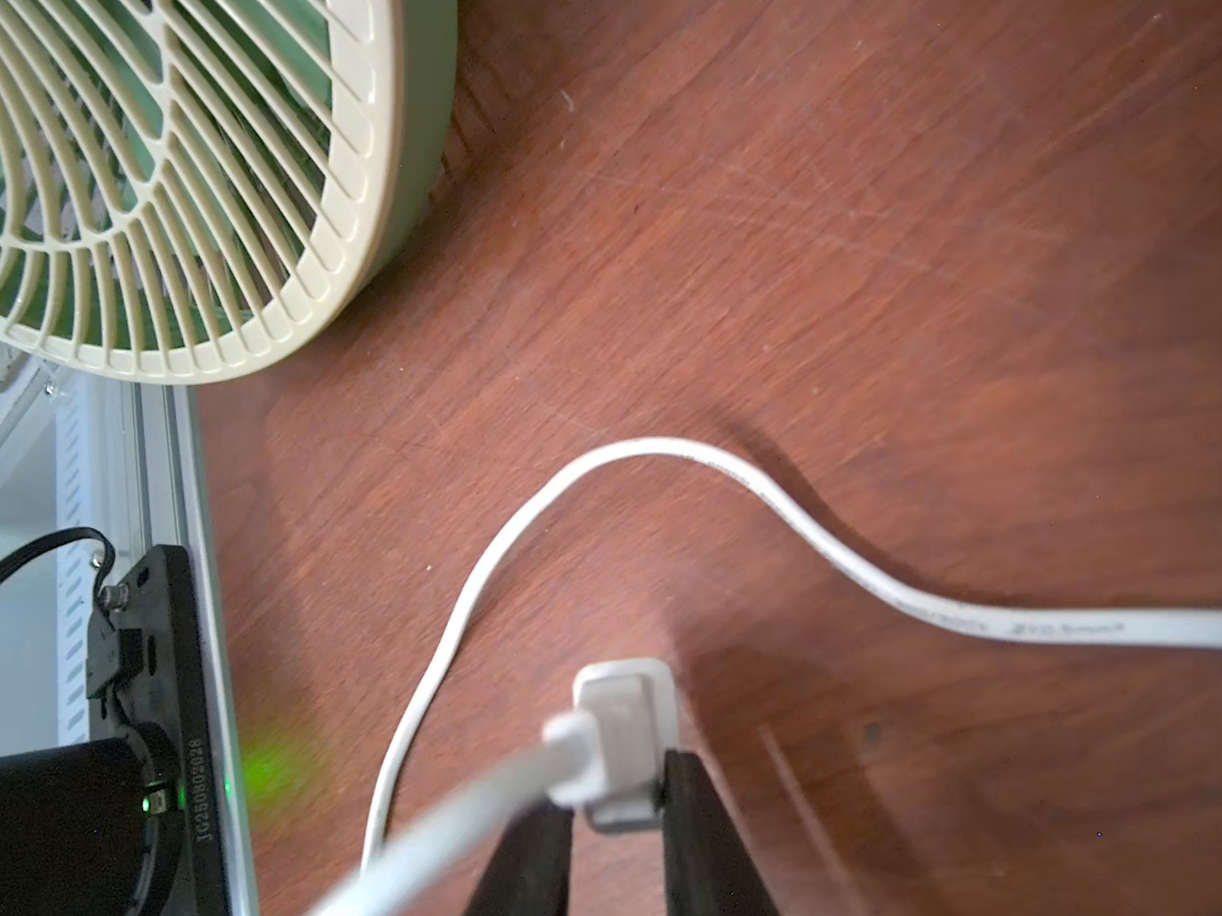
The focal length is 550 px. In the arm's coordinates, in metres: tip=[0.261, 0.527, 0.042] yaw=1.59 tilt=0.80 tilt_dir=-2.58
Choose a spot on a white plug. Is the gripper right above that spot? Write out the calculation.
White plug: pixel (624, 741)
Spot straight below the gripper: (634, 795)
Offset right in the image ≈ 0.004 m
Offset up in the image ≈ 0.011 m
Image right, in the arm's axes = (cos(yaw), sin(yaw)) = (cos(1.59), sin(1.59)) = (-0.019, 1.000)
Image up, in the arm's axes = (-sin(yaw), cos(yaw)) = (-1.000, -0.019)
Move = offset right × image right + offset up × image up = 0.004 × (-0.019, 1.000) + 0.011 × (-1.000, -0.019) = (-0.011, 0.004) m
Goal = tip + move = (0.261, 0.527) + (-0.011, 0.004) = (0.250, 0.531) m
Length of the move = √((-0.011)² + 0.004²) = 0.012 m
Lined up (within 0.02 m)? 0.012 < 0.02, so yes
